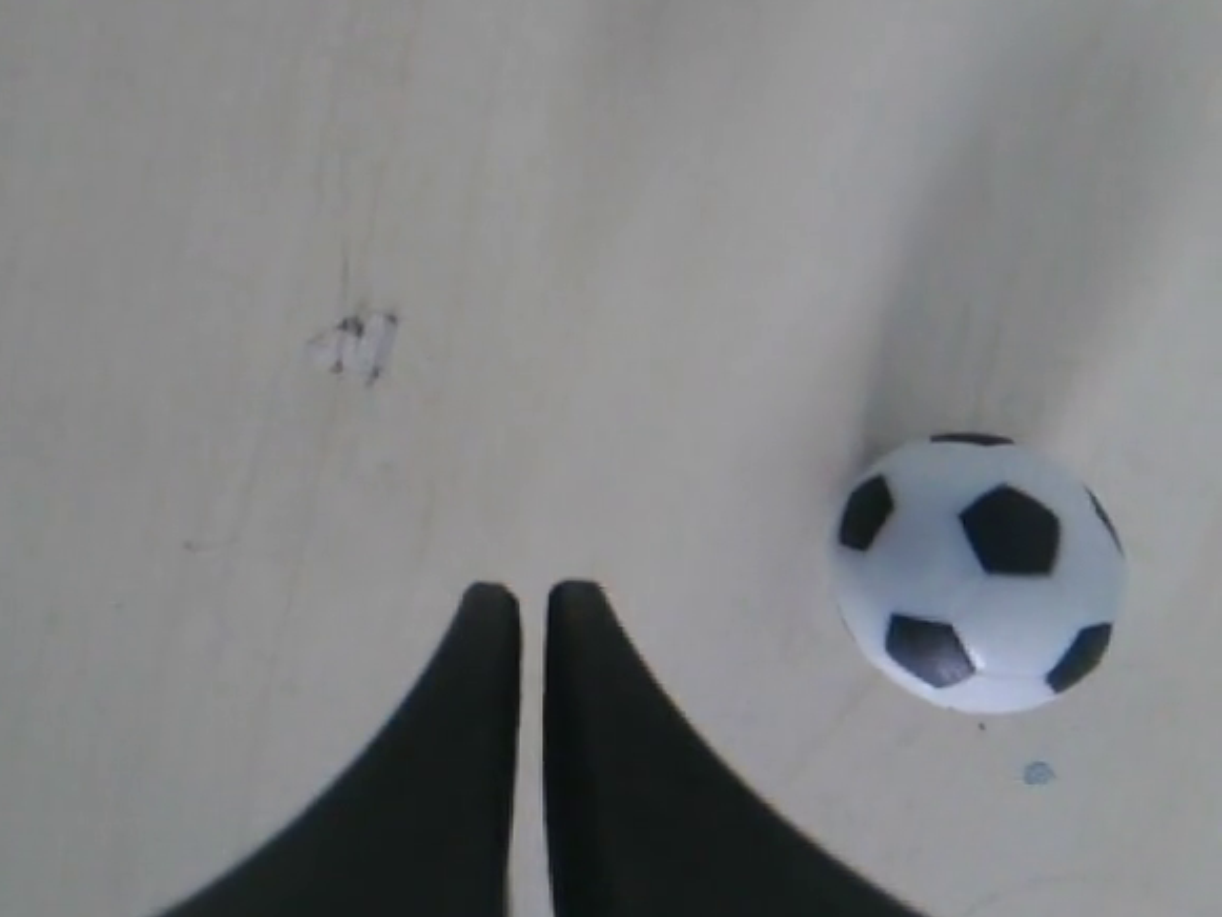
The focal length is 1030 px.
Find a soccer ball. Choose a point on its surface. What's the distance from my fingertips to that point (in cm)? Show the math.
Where the fingertips would meet: at (541, 657), depth ≈ 12.0 cm
Soccer ball: at (981, 575), depth ≈ 12.2 cm
Forward = object depth - fingertip depth = 12.2 - 12.0 = 0.2 cm
Right of the fingertips ≈ 5.1 cm
Down from the fingertips ≈ -0.9 cm
Straight-line distance = √(forward² + right² + down²) = √(0.2² + 5.1² + (-0.9)²) = 5.2 cm
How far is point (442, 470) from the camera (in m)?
0.15
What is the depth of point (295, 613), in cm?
14.8
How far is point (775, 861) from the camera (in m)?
0.07
